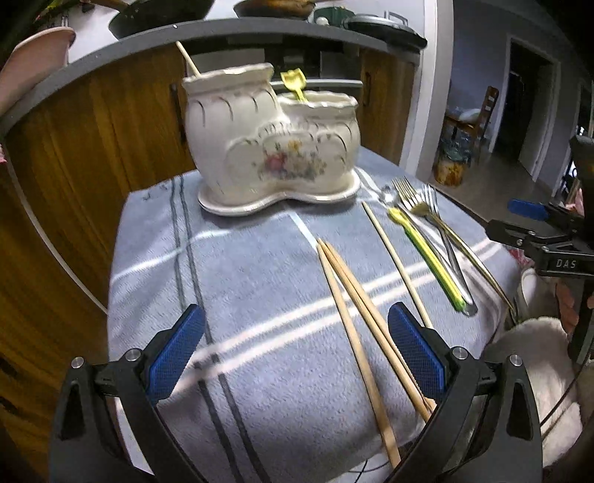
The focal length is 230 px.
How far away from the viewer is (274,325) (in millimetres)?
158

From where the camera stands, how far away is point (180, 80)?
0.358 m

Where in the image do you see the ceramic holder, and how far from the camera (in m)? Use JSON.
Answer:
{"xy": [274, 141], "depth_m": 0.187}

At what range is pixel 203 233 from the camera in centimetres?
22.5

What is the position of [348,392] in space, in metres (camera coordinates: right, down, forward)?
(0.034, 0.094, 0.120)

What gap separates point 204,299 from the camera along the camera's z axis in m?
0.172

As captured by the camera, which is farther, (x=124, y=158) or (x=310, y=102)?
(x=124, y=158)

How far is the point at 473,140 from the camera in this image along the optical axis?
1543 mm

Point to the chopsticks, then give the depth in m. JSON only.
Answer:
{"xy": [368, 324], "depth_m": 0.155}

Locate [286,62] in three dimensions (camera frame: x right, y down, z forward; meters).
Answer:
(-0.022, -0.486, 0.474)

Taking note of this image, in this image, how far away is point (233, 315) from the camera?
0.163 meters

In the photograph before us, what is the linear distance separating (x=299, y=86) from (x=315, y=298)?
21.9 cm

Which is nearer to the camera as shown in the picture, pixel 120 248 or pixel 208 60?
pixel 120 248

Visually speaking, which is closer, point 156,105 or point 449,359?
point 449,359

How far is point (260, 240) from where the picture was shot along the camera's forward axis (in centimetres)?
22.1

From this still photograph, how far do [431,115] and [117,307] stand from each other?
132.8 cm

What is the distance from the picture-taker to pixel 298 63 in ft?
1.619

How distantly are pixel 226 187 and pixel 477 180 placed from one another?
212.6 centimetres

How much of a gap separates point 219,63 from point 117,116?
25.8 centimetres
